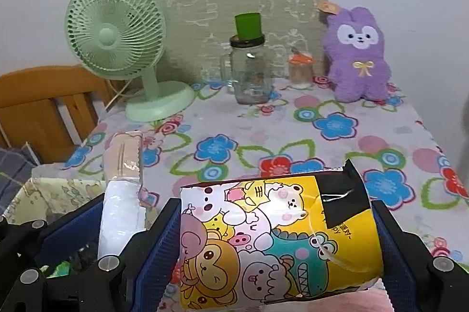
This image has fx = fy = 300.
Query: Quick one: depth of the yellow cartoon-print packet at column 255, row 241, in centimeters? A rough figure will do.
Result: 10 cm
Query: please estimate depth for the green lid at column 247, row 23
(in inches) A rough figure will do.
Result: 21 in
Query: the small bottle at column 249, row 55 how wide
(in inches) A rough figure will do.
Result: 3 in
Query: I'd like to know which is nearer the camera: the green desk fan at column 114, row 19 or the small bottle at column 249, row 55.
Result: The green desk fan
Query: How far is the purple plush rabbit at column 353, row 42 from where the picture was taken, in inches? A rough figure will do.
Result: 23 in
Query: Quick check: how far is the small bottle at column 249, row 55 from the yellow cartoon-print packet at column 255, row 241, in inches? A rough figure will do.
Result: 20 in
